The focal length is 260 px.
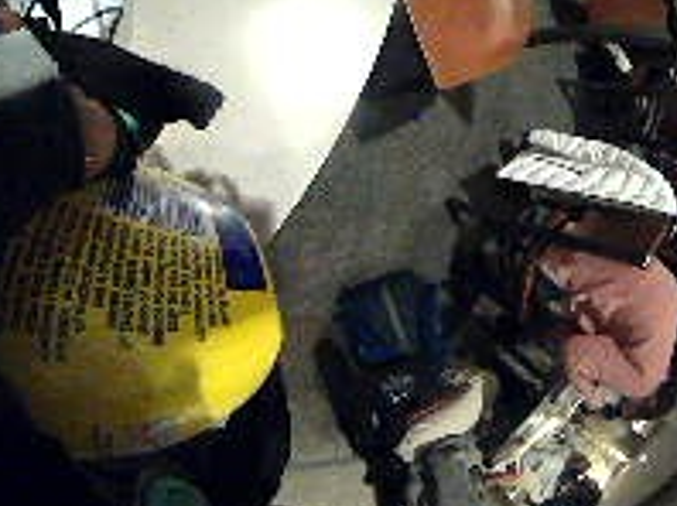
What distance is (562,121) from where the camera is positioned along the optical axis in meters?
1.045

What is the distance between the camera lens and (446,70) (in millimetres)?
388

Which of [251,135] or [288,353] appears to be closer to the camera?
[251,135]

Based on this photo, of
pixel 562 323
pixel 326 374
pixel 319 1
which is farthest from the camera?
pixel 326 374

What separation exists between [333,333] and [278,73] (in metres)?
1.155

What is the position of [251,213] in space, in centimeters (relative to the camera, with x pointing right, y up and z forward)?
(-5.8, 2.5, 16.6)

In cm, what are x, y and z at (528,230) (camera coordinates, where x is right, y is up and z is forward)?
(64.6, 5.8, 74.2)

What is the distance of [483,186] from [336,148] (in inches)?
29.04

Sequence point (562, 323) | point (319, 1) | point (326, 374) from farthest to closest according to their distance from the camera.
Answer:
point (326, 374) > point (562, 323) > point (319, 1)

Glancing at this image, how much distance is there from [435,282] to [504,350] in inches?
19.08

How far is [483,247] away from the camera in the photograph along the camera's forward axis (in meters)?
1.246

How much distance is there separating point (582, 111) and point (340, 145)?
5.501 ft

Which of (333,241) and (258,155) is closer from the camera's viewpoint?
(258,155)

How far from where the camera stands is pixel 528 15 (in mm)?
342

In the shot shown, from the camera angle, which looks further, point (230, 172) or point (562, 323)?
point (562, 323)

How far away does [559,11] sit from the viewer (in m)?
0.707

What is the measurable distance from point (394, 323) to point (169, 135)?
1.075 metres

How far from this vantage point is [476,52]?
1.258ft

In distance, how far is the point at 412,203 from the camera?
1.021 m

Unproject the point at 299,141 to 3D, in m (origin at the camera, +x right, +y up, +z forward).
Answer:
(-0.026, 0.069, 0.153)

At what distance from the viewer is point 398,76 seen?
740 mm

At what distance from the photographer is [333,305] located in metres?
1.122

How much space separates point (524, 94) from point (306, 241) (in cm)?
126.5
